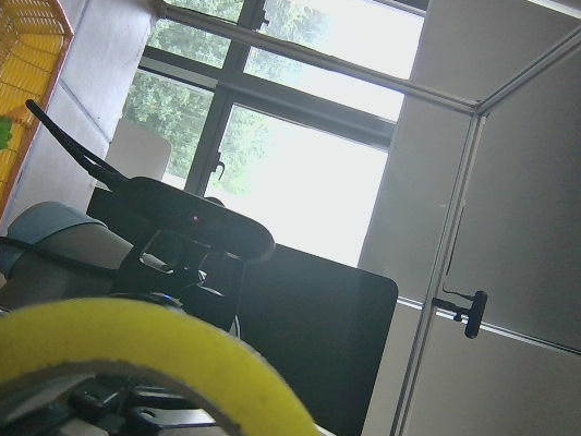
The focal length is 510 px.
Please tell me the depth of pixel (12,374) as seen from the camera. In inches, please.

4.5 inches

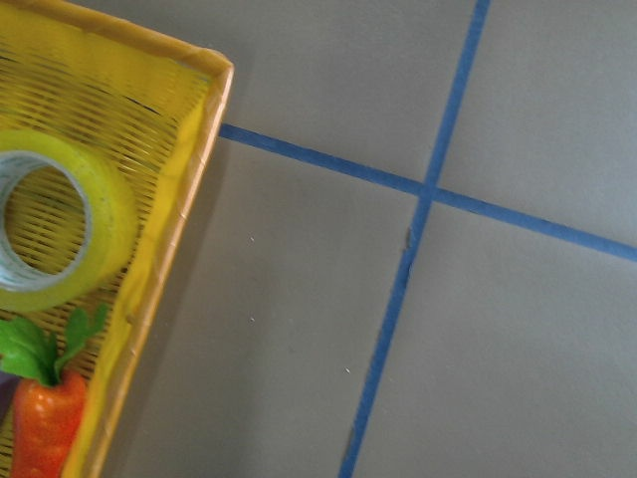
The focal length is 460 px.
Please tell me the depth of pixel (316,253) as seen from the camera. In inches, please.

13.1 inches

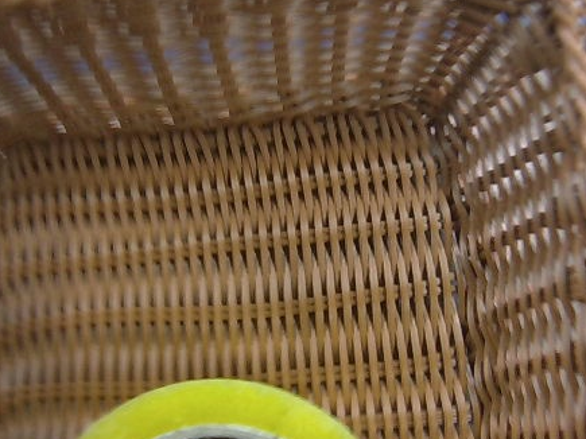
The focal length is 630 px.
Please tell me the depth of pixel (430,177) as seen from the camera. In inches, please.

9.4 inches

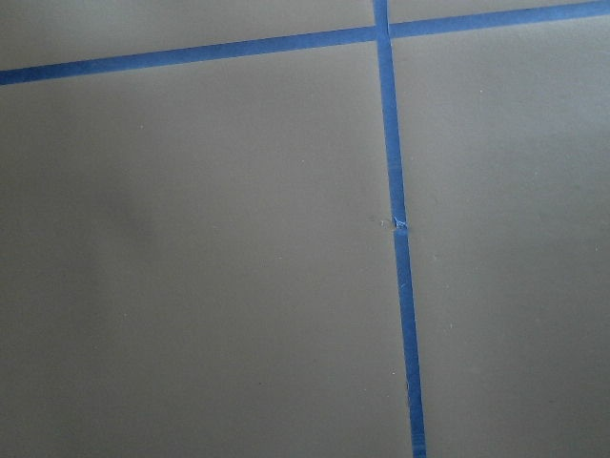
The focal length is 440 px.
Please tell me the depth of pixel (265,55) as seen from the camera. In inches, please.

12.2 inches

